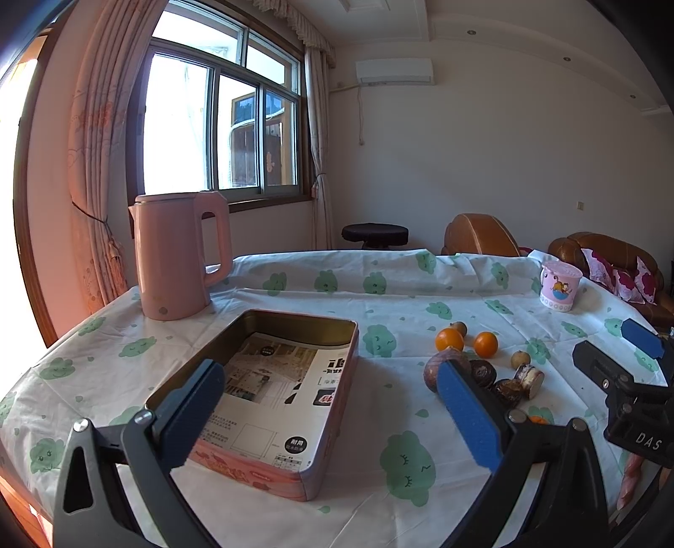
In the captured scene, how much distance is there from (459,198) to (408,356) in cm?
243.4

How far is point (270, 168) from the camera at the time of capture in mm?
1932

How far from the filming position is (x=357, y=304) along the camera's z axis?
43.2 centimetres

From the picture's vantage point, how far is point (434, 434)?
0.19 meters

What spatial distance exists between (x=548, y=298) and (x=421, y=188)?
2.21 m

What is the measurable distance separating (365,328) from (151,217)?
0.38m

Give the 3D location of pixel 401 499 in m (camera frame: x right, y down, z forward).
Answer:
(0.052, 0.151, 0.133)

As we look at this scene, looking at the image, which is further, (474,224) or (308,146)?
(308,146)

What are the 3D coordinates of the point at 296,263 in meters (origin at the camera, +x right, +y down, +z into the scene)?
(-0.065, -0.049, 0.503)

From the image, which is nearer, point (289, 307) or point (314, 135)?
point (289, 307)

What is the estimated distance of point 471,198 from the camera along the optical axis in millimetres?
2149

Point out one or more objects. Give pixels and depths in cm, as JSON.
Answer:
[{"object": "open pink tin box", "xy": [295, 460], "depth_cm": 17.1}, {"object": "pink kettle", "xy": [177, 257], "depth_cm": 37.3}]

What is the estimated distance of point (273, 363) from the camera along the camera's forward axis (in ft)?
0.96

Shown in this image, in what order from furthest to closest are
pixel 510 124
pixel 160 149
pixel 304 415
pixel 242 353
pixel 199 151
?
pixel 510 124, pixel 199 151, pixel 160 149, pixel 242 353, pixel 304 415

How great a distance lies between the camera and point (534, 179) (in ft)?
5.90

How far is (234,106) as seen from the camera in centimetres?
137.1

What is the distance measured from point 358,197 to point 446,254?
3.523 ft

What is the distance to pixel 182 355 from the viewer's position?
0.963ft
